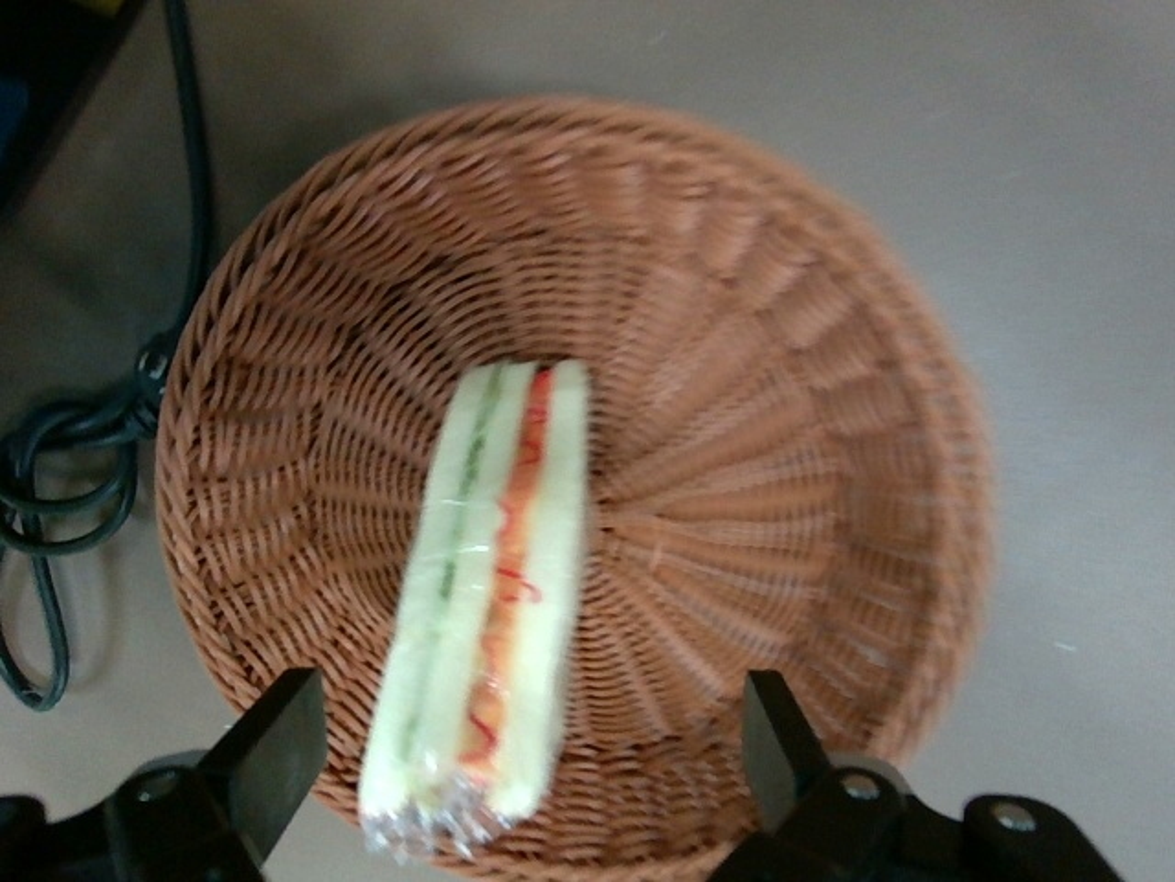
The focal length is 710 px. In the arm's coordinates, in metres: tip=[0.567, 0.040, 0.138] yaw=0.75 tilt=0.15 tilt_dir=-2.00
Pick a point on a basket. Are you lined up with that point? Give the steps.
Basket: at (794, 500)
Spot straight below the gripper: (584, 561)
Offset right in the picture ≈ 0.075 m
Offset up in the picture ≈ 0.005 m
Picture right, in the arm's axes = (cos(yaw), sin(yaw)) = (cos(0.75), sin(0.75)) = (0.732, 0.682)
Picture up, in the arm's axes = (-sin(yaw), cos(yaw)) = (-0.682, 0.732)
Move = offset right × picture right + offset up × picture up = 0.075 × (0.732, 0.682) + 0.005 × (-0.682, 0.732) = (0.051, 0.055) m
Target = tip + move = (0.567, 0.040) + (0.051, 0.055) = (0.618, 0.095) m
Distance to move = √(0.051² + 0.055²) = 0.075 m
Lined up (within 0.02 m)? 0.075 ≥ 0.02, so no
